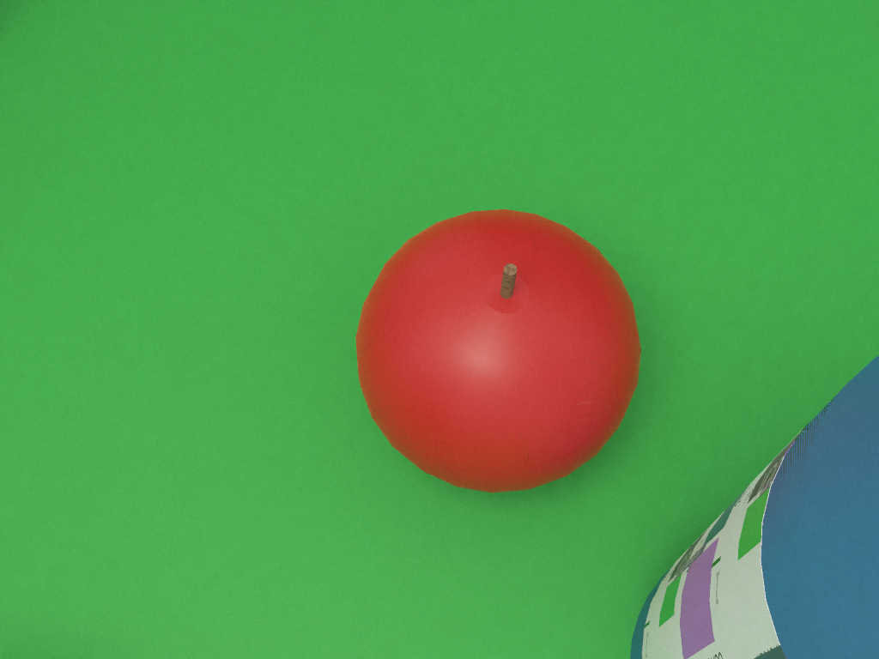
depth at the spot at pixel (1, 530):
253 mm
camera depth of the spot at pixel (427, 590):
249 mm
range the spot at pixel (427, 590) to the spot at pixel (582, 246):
85 mm
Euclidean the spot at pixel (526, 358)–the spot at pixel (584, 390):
14 mm
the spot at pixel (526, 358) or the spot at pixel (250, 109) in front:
The spot at pixel (526, 358)
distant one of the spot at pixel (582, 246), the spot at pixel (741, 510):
The spot at pixel (582, 246)
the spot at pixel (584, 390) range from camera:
218 mm
